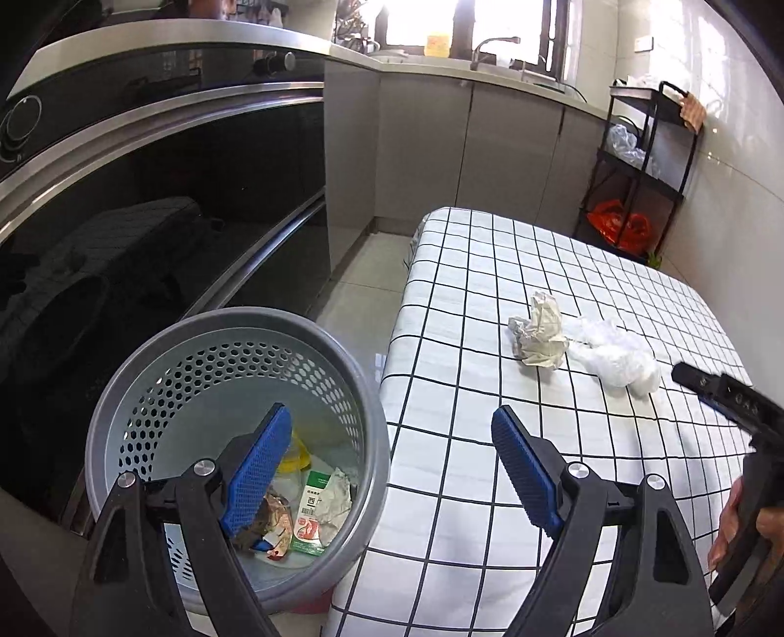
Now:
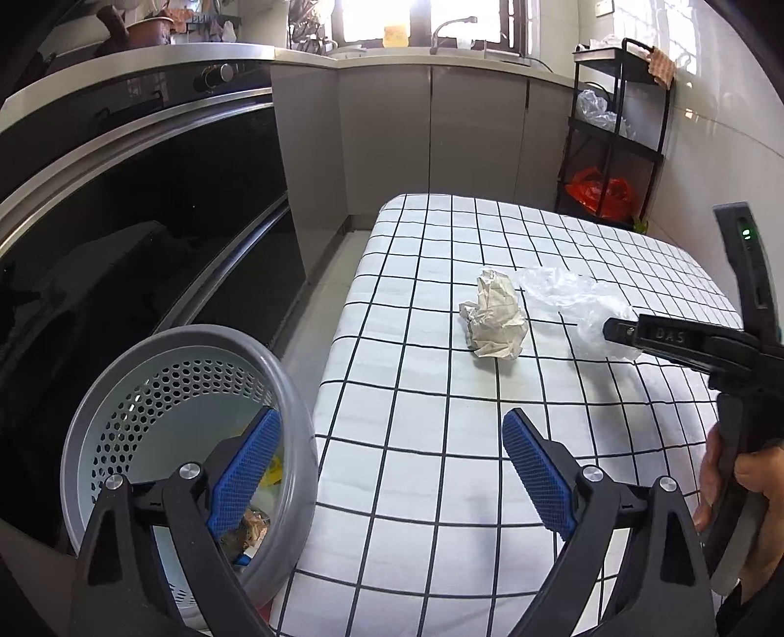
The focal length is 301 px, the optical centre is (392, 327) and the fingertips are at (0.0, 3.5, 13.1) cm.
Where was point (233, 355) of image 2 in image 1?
[293, 341]
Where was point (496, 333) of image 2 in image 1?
[543, 346]
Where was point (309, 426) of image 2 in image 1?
[383, 412]
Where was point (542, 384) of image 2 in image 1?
[574, 393]
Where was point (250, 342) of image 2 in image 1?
[315, 327]
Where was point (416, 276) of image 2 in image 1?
[466, 287]
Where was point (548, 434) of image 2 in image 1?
[577, 436]
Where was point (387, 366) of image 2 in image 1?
[447, 366]
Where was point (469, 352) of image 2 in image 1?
[515, 360]
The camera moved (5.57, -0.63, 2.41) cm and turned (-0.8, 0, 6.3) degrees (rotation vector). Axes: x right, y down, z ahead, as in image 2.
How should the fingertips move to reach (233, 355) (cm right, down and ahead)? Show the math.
In image 1: (293, 341)
Lens distortion: too large to triangulate
Depth ≈ 24.1 cm
Right of the camera ≈ -14.2 cm
Down from the camera ≈ 2.5 cm
Offset = (right, down, depth) − fingertips = (-14.2, 2.5, 24.1) − (0.0, 3.5, 13.1) = (-14.2, -1.0, 11.0) cm
Between the fingers? no
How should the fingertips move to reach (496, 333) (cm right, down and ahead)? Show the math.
In image 1: (543, 346)
Lens distortion: too large to triangulate
Depth ≈ 21.8 cm
Right of the camera ≈ 7.9 cm
Down from the camera ≈ 0.4 cm
Offset = (right, down, depth) − fingertips = (7.9, 0.4, 21.8) − (0.0, 3.5, 13.1) = (7.9, -3.1, 8.7) cm
Between the fingers? no
